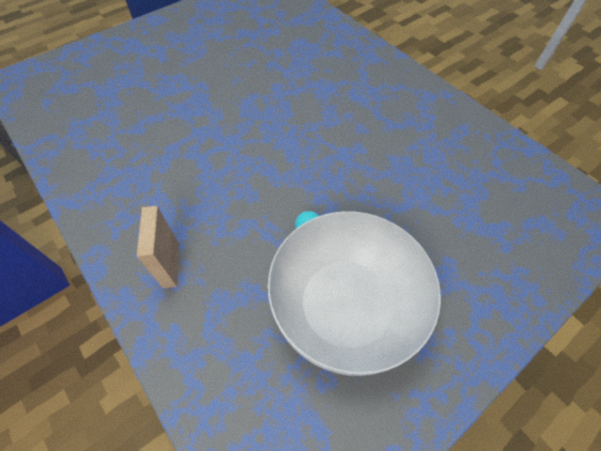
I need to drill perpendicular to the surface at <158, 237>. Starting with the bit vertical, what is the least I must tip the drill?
88 degrees.
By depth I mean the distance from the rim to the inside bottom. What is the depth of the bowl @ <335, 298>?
0.068 m.
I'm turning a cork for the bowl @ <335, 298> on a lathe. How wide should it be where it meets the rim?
0.204 m.
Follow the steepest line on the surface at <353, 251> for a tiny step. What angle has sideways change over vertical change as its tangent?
54 degrees.
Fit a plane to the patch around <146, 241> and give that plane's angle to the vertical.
90 degrees.
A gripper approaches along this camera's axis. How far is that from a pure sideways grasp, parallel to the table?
59 degrees.
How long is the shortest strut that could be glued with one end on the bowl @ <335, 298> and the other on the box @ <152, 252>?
0.136 m.
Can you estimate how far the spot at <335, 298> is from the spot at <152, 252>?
0.244 m.
